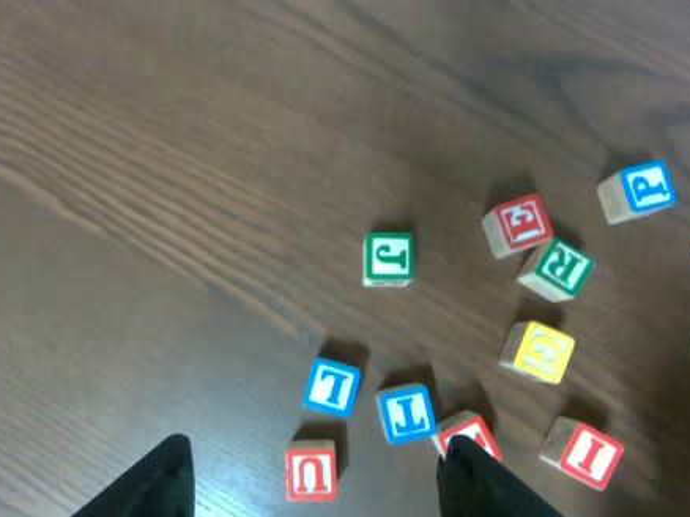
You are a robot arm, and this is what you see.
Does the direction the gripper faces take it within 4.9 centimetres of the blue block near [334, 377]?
no
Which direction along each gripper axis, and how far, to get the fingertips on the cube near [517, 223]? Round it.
right: 13 centimetres; down: 4 centimetres; forward: 24 centimetres
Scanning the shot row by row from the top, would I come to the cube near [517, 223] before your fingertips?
yes
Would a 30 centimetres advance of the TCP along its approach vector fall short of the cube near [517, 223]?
no
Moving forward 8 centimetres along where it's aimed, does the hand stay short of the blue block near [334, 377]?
yes
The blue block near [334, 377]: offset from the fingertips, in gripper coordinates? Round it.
right: 1 centimetre; down: 12 centimetres; forward: 19 centimetres
